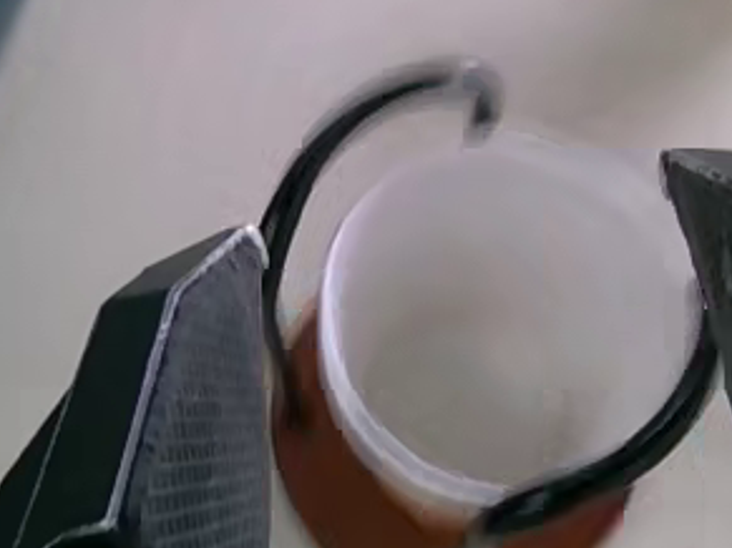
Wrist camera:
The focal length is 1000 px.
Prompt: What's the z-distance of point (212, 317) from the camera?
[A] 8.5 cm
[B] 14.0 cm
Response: A

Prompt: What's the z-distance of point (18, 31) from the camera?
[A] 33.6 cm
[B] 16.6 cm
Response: A

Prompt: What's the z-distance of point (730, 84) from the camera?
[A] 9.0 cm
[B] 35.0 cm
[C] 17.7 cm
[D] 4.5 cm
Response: B

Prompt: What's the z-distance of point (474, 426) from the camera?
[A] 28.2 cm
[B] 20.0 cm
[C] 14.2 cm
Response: A

